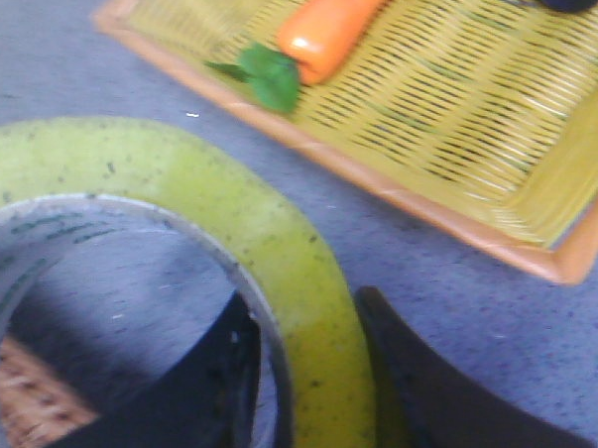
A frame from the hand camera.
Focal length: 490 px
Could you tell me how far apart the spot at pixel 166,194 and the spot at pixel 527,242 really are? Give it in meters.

0.171

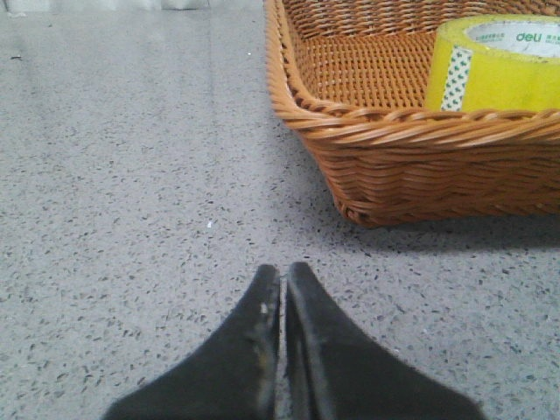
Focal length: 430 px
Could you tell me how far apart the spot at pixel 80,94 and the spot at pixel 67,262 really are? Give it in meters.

0.207

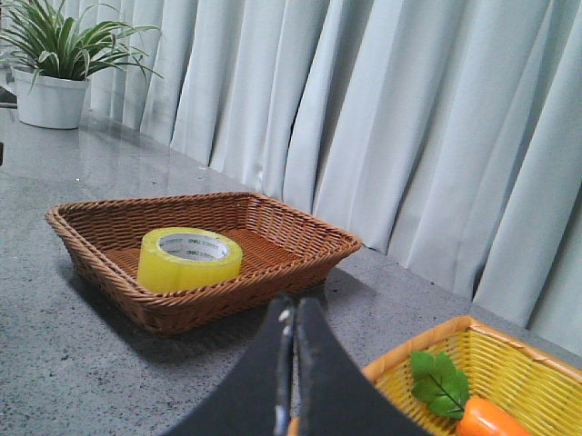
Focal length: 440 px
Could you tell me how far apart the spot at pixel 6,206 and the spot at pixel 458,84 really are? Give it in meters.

0.675

